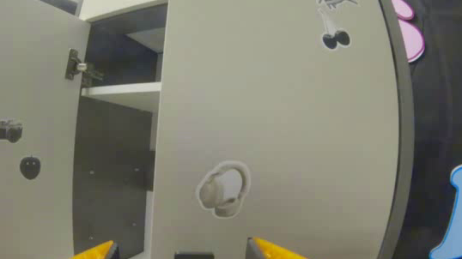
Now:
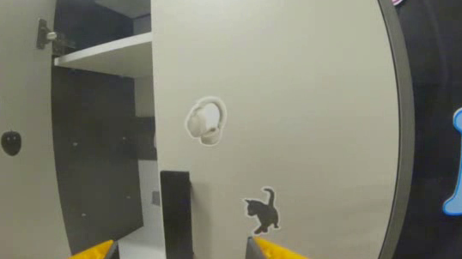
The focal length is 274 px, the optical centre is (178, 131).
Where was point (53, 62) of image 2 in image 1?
[81, 92]
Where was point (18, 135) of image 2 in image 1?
[37, 160]
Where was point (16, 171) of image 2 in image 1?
[32, 194]
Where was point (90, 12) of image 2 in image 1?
[122, 45]
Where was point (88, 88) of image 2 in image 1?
[111, 120]
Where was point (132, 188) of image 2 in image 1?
[138, 216]
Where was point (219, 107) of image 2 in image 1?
[242, 173]
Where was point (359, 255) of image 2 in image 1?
out of view
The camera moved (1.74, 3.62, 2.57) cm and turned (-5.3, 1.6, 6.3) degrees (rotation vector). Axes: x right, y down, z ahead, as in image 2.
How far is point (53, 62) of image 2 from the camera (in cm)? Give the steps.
In image 1: (81, 92)
Lens distortion: too large to triangulate
Depth ≈ 43.8 cm
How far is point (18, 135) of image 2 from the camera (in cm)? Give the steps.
In image 1: (37, 160)
Lens distortion: too large to triangulate
Depth ≈ 37.2 cm
